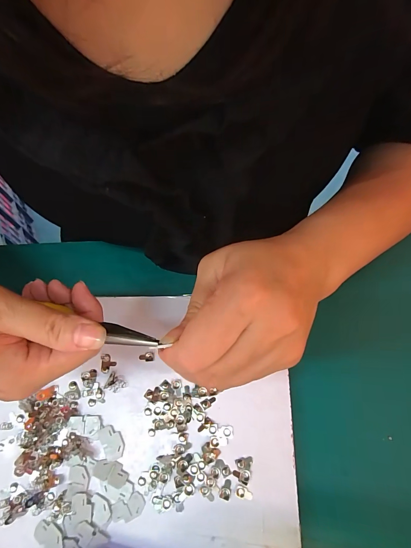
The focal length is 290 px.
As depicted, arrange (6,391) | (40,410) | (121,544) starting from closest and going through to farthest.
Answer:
(6,391) → (121,544) → (40,410)

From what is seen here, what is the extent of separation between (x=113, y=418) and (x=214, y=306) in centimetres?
15.8

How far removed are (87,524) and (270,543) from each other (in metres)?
0.137

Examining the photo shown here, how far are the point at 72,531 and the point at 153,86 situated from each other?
11.95 inches

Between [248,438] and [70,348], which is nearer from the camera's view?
[70,348]

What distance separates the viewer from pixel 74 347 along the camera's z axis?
14.6 cm

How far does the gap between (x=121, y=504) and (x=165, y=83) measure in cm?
28.4

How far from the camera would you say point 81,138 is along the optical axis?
0.577 feet

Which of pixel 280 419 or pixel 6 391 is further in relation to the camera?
pixel 280 419

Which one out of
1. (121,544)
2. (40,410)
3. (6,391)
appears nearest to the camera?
(6,391)

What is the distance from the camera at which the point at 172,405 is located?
8.89 inches

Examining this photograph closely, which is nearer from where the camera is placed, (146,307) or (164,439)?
(164,439)

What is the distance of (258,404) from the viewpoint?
0.228 m

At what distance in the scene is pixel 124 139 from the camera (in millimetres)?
182

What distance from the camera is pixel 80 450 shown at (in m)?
0.211

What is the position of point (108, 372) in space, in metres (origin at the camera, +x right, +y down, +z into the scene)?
(-0.084, 0.089, 0.241)

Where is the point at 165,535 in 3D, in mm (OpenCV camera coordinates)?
(-30, 198, 190)

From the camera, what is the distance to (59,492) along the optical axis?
0.202m

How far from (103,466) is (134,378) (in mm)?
72

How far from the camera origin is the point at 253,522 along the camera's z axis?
0.629 feet

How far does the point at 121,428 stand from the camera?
0.726 ft

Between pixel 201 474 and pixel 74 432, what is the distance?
109 mm

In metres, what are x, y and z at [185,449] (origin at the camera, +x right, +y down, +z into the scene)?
(-0.016, 0.143, 0.213)
